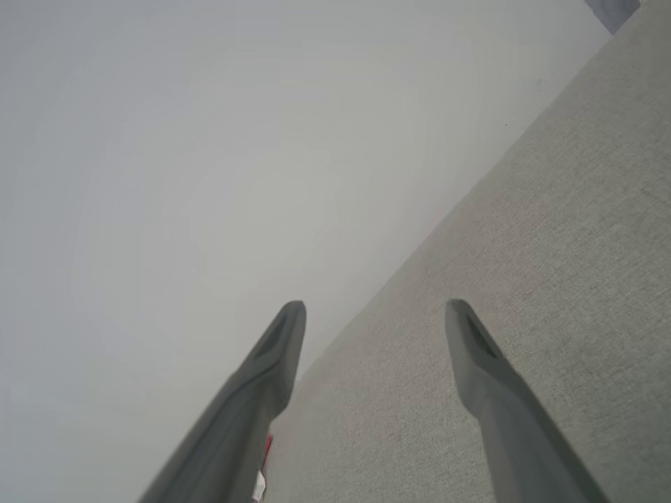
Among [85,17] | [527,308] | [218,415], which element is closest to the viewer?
[218,415]

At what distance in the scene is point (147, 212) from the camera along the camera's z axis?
1.638 feet

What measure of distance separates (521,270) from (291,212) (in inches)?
13.67

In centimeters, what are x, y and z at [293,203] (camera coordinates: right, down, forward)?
(-6.1, -7.0, 51.6)

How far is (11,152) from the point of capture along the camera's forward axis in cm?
44.8

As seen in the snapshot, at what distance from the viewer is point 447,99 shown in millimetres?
474

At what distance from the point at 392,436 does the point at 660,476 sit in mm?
205

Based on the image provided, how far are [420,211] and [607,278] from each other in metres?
0.351

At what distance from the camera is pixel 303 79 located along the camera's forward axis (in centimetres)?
45.3

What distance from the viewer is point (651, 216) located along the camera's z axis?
0.592ft

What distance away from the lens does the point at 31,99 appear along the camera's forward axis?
427mm

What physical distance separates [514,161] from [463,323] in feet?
1.009

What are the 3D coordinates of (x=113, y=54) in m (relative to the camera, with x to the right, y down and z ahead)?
(-0.261, -0.232, 0.419)

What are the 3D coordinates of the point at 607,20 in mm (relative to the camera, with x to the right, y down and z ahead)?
(378, -324, 431)

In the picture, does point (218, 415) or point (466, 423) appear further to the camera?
point (466, 423)

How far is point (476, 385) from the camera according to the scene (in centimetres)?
7.8

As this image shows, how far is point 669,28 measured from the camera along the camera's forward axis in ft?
0.760

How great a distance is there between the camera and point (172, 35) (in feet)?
1.372

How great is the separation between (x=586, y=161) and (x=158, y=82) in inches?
18.60

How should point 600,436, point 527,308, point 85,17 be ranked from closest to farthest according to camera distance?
point 600,436 → point 527,308 → point 85,17

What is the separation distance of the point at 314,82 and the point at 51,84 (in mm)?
311

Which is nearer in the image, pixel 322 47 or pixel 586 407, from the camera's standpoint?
pixel 586 407

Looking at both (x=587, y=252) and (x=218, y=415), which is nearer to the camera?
(x=218, y=415)
